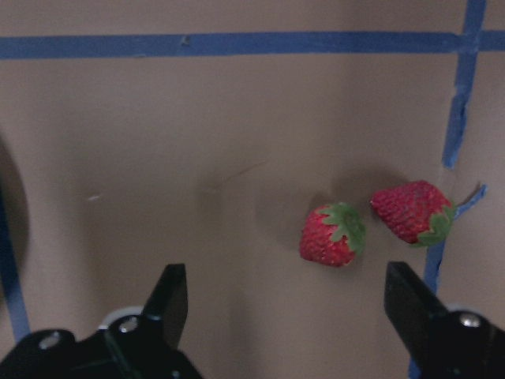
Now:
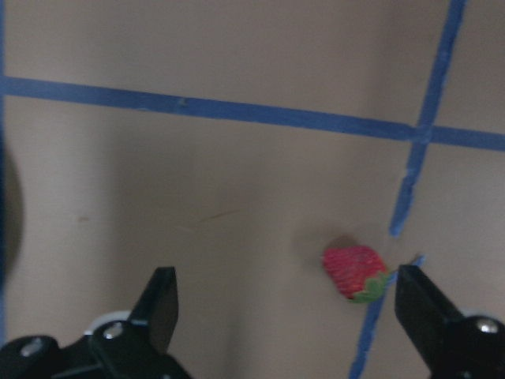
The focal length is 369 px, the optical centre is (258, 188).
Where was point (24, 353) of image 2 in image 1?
on the gripper
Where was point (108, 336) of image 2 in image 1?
on the gripper
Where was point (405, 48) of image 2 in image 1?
out of view
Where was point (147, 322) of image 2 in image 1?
on the gripper
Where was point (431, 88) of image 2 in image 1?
out of view
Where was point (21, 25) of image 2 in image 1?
out of view
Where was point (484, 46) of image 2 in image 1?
out of view
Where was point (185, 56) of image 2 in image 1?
out of view
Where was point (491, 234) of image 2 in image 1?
out of view
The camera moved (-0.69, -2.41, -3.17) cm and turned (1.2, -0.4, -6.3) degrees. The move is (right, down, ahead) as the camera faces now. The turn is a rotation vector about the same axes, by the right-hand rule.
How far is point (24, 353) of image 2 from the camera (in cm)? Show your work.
Match in image 1: it moves with the camera, so can't triangulate
Estimated depth ~ 9.0 cm
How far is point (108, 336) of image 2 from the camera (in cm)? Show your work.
Match in image 1: it moves with the camera, so can't triangulate
Estimated depth ~ 9.6 cm
